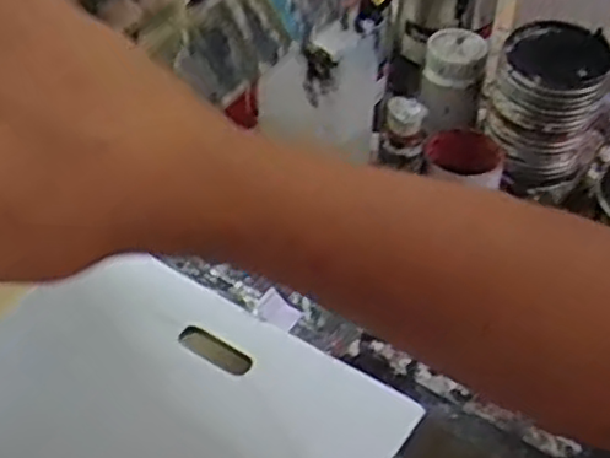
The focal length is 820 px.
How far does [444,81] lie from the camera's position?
0.857 meters

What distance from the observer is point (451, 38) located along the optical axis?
0.857m

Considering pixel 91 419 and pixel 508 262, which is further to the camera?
pixel 91 419

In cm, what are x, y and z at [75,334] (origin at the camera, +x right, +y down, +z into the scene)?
(-18.3, 8.4, 66.3)

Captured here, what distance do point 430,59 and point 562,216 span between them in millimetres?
530

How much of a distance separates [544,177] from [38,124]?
2.241 ft

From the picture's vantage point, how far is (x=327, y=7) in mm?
380

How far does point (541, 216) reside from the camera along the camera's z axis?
33.7 cm

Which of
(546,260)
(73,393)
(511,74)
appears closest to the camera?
(546,260)

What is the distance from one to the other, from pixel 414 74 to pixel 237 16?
60.6cm

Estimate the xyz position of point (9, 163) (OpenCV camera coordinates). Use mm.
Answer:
(-83, -18, 235)

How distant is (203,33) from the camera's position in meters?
0.330

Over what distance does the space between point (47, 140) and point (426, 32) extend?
2.271ft

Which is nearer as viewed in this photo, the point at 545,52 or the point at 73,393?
the point at 73,393

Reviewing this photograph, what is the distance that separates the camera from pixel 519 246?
33.4 centimetres

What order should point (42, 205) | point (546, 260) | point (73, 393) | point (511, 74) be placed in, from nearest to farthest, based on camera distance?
point (42, 205) → point (546, 260) → point (73, 393) → point (511, 74)

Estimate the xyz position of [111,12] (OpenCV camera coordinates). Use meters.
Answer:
(-0.077, -0.086, 0.334)

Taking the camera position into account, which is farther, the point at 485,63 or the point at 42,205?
the point at 485,63

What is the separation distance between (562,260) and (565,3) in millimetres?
590

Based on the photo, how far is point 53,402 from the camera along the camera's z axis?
64.4 centimetres

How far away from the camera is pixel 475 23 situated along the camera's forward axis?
34.78 inches

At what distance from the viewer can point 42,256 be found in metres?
0.249

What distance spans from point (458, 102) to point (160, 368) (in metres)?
0.420
